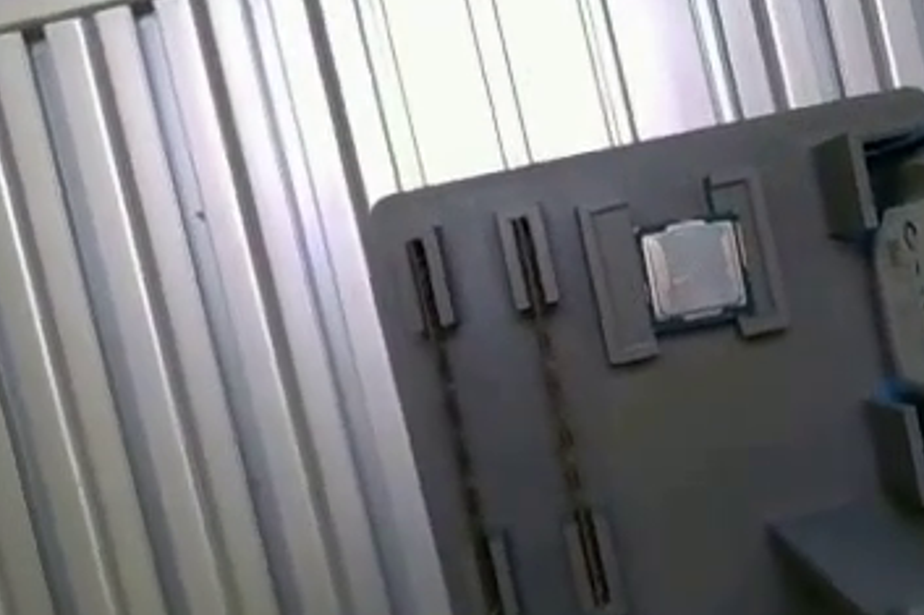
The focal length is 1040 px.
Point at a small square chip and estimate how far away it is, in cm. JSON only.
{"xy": [692, 260], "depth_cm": 35.6}
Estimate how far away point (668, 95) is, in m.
0.372
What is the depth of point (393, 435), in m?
0.374
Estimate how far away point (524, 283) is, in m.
0.349
